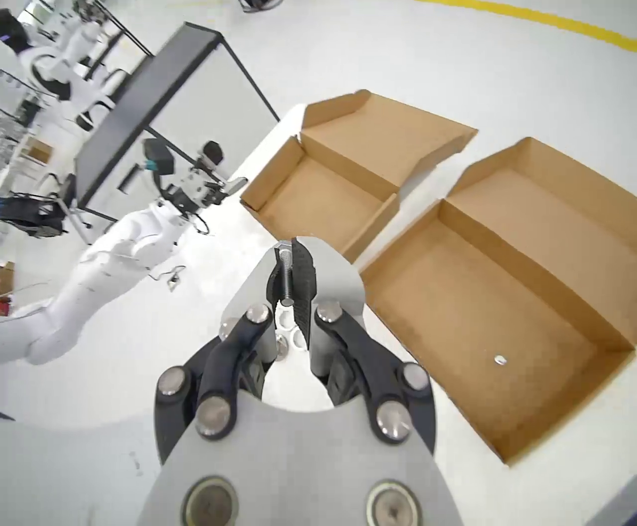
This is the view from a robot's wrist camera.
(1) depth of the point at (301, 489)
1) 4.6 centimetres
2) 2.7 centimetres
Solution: 1
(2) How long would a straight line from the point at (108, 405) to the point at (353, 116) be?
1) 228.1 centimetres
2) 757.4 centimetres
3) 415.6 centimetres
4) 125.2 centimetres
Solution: 1
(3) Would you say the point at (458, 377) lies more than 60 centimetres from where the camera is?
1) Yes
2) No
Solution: 2
